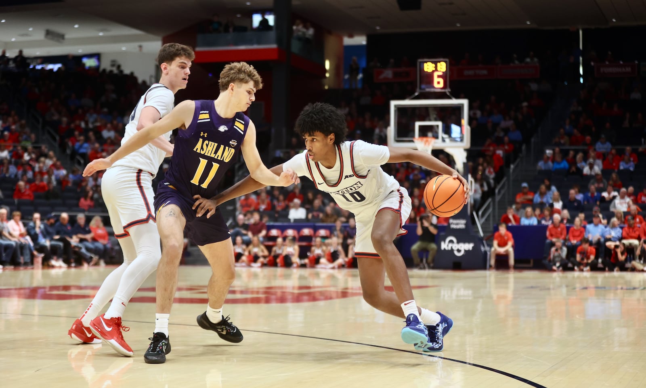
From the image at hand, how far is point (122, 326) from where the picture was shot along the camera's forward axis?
500 cm

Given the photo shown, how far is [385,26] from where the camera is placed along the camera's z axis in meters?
28.6

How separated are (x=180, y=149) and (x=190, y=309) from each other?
3174 mm

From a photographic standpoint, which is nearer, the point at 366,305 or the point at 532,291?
the point at 366,305

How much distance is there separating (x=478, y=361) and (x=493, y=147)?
687 inches

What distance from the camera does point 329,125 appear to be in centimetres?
488

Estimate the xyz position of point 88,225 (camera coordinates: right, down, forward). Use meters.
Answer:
(-6.12, 0.83, 18.78)

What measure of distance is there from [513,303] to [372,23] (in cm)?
2097

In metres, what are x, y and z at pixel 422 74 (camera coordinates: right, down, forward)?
(2.32, -2.80, 16.86)

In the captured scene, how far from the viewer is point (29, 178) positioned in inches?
816

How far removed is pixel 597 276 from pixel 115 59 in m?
26.3

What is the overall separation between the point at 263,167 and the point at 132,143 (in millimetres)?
928

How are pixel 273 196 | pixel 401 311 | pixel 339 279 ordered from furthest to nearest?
1. pixel 273 196
2. pixel 339 279
3. pixel 401 311

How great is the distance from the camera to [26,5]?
24828mm

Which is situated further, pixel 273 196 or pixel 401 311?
pixel 273 196

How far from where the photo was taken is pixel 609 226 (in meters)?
15.9

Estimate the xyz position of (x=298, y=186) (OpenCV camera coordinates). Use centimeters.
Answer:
(-70, -21, 2088)

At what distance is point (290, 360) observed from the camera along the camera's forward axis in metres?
4.65

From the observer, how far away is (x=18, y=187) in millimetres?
19672

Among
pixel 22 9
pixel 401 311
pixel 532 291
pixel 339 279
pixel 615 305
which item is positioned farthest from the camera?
pixel 22 9

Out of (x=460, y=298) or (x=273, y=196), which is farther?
(x=273, y=196)

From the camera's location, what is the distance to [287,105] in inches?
984

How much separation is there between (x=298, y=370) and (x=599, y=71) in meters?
24.3
